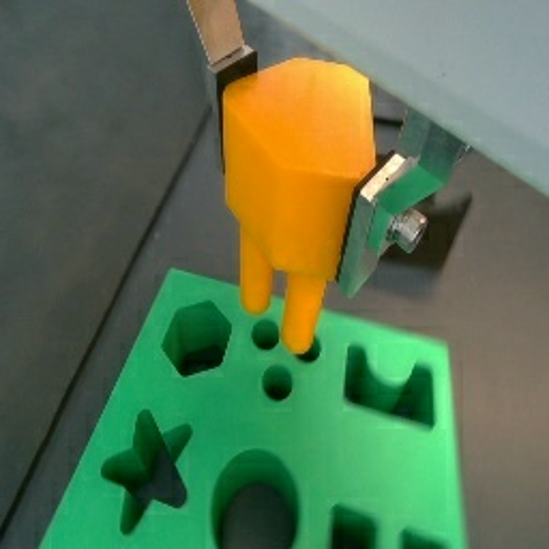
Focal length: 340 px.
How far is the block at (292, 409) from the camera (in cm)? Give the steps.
Real span ~ 23.4 cm
Endpoints: (106, 409), (451, 409)
Span in pixels = 451 - 106 = 345 px
Distance = focal length * real span / span in pixels = 340 * 23.4 / 345 = 23.1 cm
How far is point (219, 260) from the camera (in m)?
0.365
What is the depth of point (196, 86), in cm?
50.5
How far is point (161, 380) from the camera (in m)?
0.236
